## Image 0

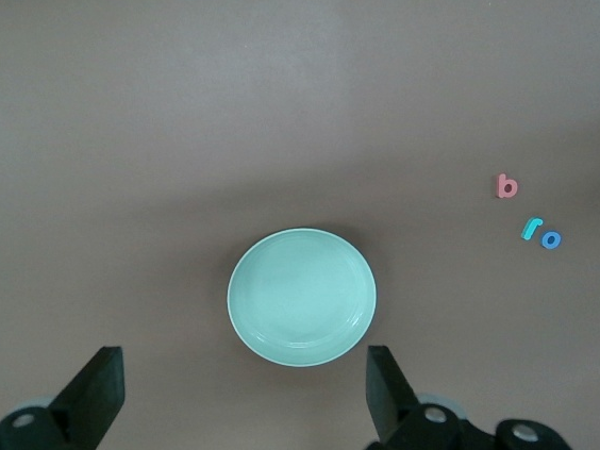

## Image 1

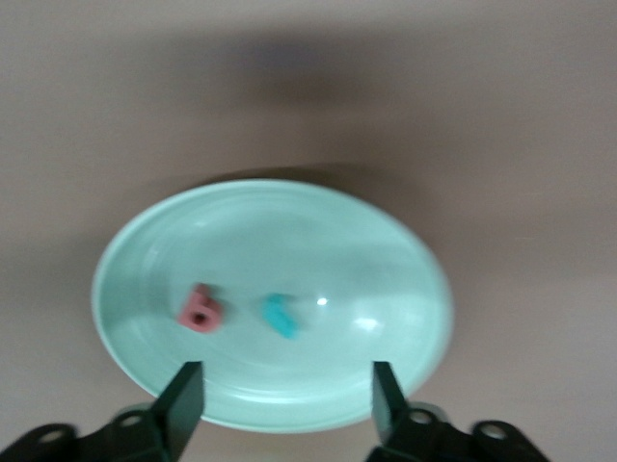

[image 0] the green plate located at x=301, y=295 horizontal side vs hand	Right
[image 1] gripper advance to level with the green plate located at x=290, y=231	4.5 centimeters
